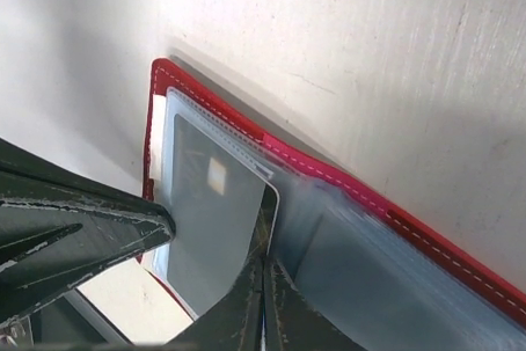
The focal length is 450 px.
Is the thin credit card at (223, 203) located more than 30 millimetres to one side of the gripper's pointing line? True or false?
false
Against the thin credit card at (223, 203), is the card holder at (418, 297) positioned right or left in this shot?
right
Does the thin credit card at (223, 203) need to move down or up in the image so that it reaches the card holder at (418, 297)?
down
